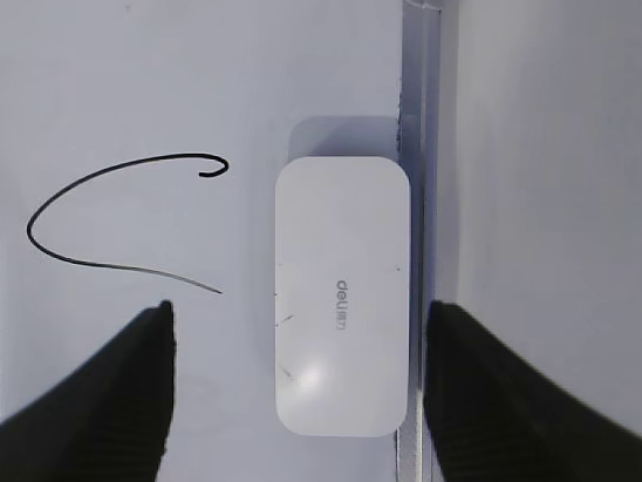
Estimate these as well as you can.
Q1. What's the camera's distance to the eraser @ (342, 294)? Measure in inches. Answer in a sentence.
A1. From the viewpoint of this photo, the eraser @ (342, 294) is 10.3 in away.

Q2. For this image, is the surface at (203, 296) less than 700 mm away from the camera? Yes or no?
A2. yes

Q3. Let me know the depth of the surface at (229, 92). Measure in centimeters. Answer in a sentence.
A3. Measured from the camera, the surface at (229, 92) is 28.1 cm away.

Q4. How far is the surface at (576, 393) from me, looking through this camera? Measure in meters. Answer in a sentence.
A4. The camera is separated from the surface at (576, 393) by 0.306 m.

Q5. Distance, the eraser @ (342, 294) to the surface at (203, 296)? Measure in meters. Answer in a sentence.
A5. Going straight from the eraser @ (342, 294) to the surface at (203, 296) covers 0.078 m.

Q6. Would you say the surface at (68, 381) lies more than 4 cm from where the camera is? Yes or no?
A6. yes

